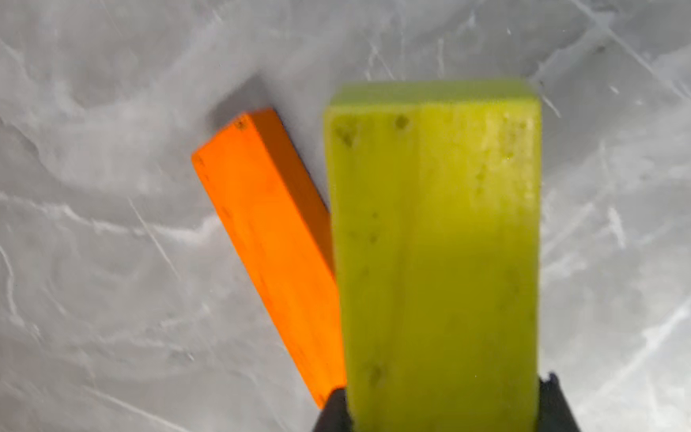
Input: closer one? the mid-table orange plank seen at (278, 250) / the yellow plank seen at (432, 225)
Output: The yellow plank.
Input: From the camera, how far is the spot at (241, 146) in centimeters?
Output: 18.0 cm.
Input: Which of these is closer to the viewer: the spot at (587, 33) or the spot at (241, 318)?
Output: The spot at (587, 33).
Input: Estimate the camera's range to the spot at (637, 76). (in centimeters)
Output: 12.8 cm.
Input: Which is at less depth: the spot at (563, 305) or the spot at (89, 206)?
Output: The spot at (563, 305).
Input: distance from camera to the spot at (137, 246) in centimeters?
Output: 23.5 cm.
